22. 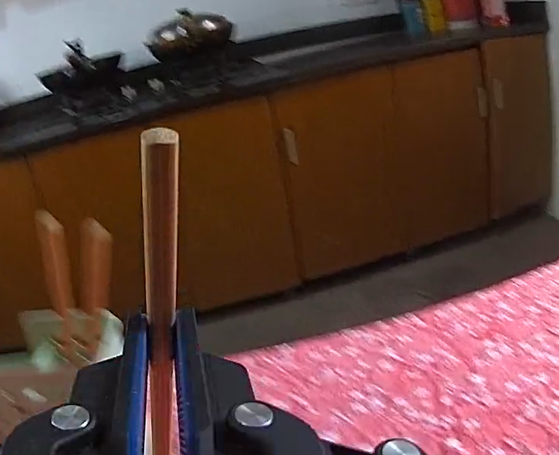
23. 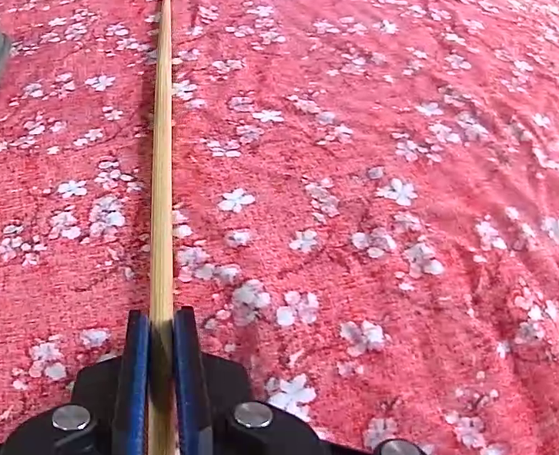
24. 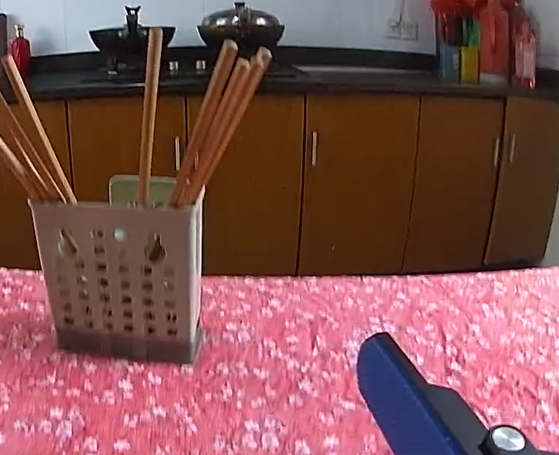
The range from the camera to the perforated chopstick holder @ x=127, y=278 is 14 in.
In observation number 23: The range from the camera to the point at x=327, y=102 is 7 in.
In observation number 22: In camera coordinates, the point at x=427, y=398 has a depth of 15 in.
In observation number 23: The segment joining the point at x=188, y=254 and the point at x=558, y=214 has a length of 5 in.
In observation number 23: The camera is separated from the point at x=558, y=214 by 6 in.
